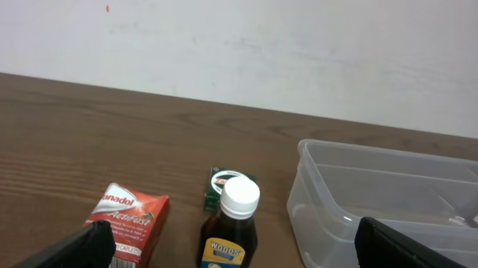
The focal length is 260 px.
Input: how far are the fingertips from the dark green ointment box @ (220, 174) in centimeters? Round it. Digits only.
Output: 25
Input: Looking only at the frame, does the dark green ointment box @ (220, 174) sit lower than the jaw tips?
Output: no
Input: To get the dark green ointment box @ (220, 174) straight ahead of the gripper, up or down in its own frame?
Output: down
